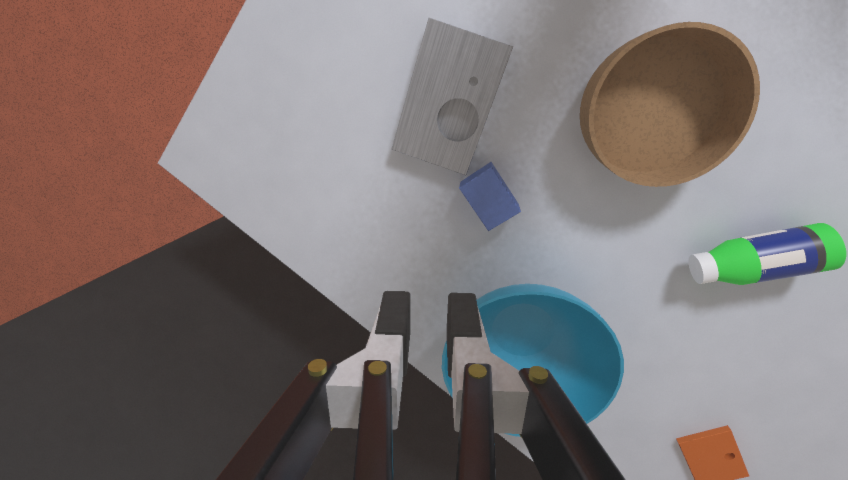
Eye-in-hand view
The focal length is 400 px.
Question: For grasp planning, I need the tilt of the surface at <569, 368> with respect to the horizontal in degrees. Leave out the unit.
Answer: 50

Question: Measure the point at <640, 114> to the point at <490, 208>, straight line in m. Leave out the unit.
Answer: 0.16

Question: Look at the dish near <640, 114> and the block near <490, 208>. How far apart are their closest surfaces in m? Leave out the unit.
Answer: 0.08

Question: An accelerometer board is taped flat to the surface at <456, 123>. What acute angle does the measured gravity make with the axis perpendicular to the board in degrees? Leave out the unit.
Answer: 0

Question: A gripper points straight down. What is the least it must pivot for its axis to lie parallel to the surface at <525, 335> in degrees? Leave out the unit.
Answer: 90

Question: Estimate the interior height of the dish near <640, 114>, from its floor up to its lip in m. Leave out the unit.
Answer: 0.04

